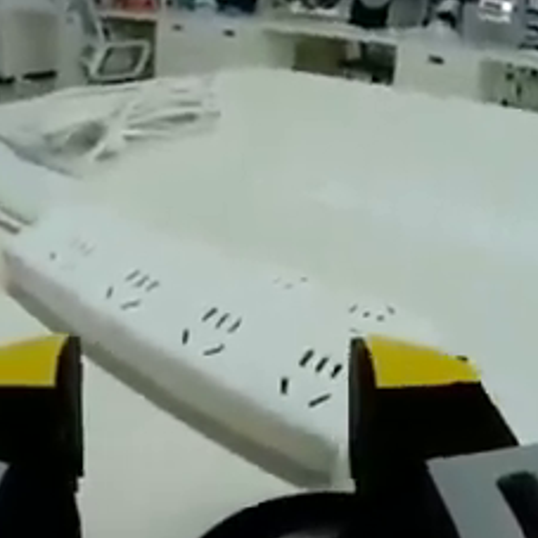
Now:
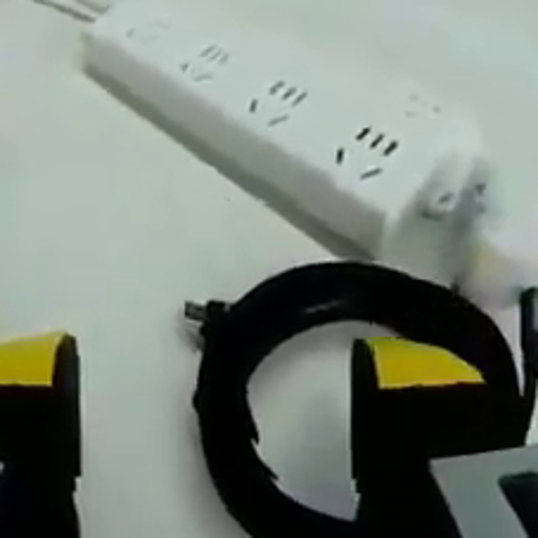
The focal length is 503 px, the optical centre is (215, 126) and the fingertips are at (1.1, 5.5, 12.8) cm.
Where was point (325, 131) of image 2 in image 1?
[266, 360]
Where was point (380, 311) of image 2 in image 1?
out of view
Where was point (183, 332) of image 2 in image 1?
out of view
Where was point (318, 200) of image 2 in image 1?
[266, 433]
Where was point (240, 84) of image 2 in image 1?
[170, 312]
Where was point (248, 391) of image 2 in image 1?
out of view
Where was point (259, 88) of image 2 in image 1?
[191, 317]
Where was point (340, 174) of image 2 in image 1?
[286, 404]
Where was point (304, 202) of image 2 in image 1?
[251, 435]
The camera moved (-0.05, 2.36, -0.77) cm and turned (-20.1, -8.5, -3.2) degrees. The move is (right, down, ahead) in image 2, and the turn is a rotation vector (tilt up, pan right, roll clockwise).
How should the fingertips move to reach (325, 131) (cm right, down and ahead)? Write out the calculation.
Same point in image 1: (266, 360)
Lens distortion: too large to triangulate
Estimated depth ≈ 19.7 cm
Right of the camera = (x - centre x) × depth / focal length = (325 - 215) × 19.7 / 503 = 4.3 cm
Down from the camera = (y - centre y) × depth / focal length = (131 - 126) × 19.7 / 503 = 0.2 cm
From the fingertips = (right, down, depth) - fingertips = (4.3, 0.2, 19.7) - (1.1, 5.5, 12.8) = (3.2, -5.3, 6.9) cm
Would closing now pinch that exact spot? no
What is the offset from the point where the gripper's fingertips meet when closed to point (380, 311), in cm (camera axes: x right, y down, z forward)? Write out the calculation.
Same point in image 1: out of view, so can't triangulate
Estimated depth ≈ 14.3 cm
Right of the camera ≈ 5.1 cm
Down from the camera ≈ 5.8 cm
From the fingertips = (right, down, depth) - fingertips = (5.1, 5.8, 14.3) - (1.1, 5.5, 12.8) = (4.0, 0.3, 1.5) cm
Would closing now pinch that exact spot? no
